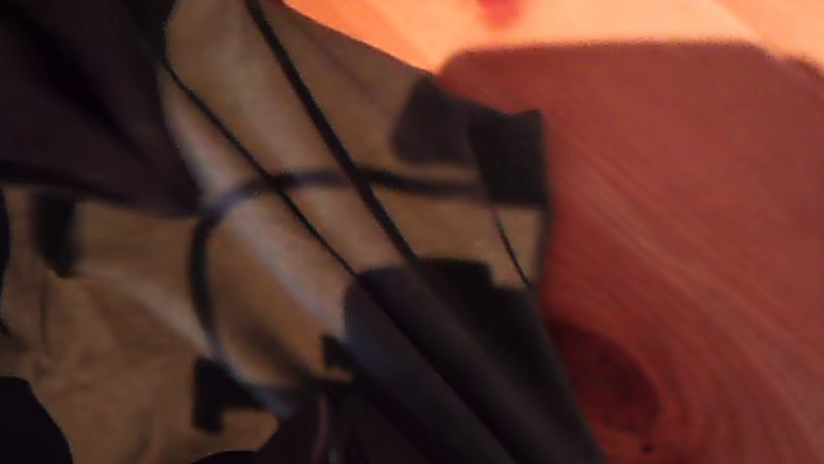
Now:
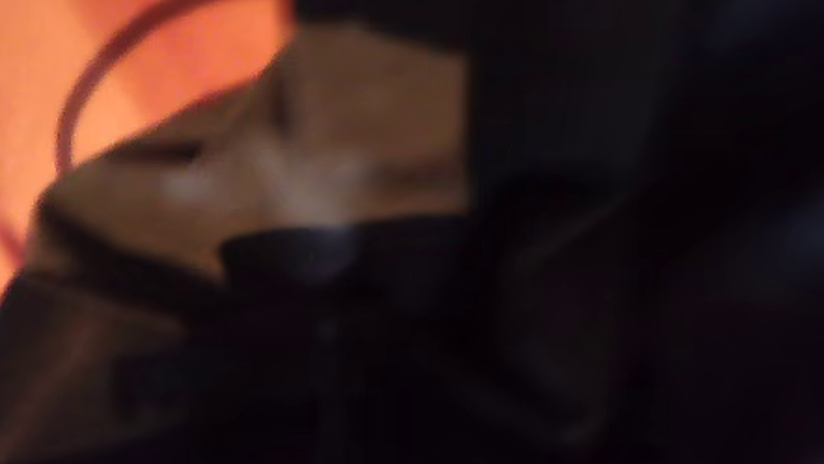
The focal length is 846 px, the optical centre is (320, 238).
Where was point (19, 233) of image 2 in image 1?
out of view
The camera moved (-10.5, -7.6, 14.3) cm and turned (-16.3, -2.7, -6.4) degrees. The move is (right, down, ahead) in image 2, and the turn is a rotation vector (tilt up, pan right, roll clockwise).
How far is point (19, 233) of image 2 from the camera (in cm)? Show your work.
Same point in image 1: out of view, so can't triangulate
Depth by eye ≈ 16.8 cm
